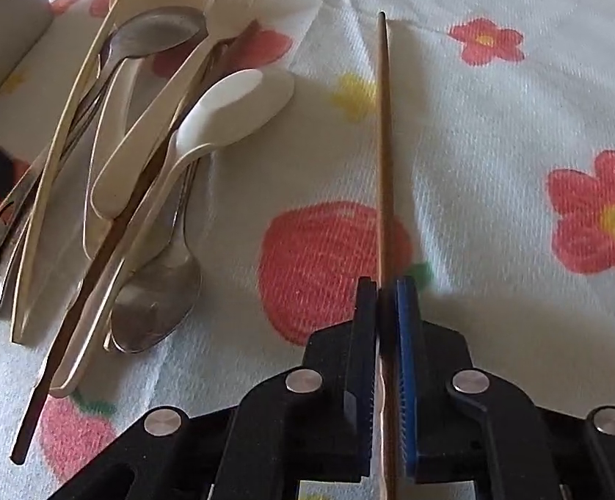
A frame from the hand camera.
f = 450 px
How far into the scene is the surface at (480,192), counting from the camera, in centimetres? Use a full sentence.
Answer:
The estimated depth of the surface at (480,192) from the camera is 14.2 cm.
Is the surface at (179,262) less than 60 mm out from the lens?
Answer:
no
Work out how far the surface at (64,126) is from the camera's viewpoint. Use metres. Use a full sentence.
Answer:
The estimated depth of the surface at (64,126) from the camera is 0.172 m.
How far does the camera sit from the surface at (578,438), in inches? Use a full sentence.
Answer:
The surface at (578,438) lies at roughly 2.5 in from the camera.
